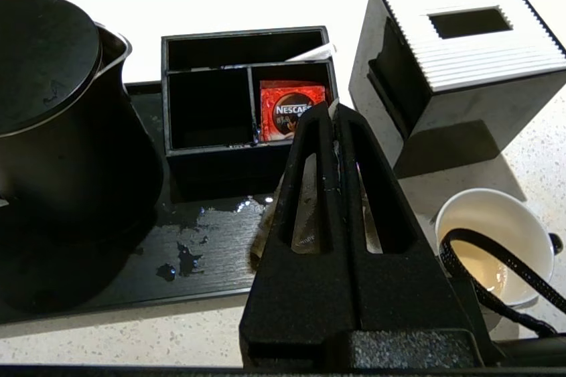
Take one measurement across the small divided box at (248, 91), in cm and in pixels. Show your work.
Physical size: about 16.1 cm
Endpoints: (245, 31), (255, 194)
Size in pixels = sqrt((255 - 245)^2 + (194 - 31)^2) = 163 px
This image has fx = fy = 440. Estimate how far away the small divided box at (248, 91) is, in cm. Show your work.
Distance from the camera = focal length * physical size / size in pixels = 440 * 16.1 / 163 = 43.5 cm
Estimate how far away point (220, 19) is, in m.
0.554
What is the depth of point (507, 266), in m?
0.326
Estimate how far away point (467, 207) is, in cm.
35.4
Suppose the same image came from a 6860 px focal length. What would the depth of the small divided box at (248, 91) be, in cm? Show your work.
Distance from the camera = focal length * physical size / size in pixels = 6860 * 16.1 / 163 = 677.6 cm
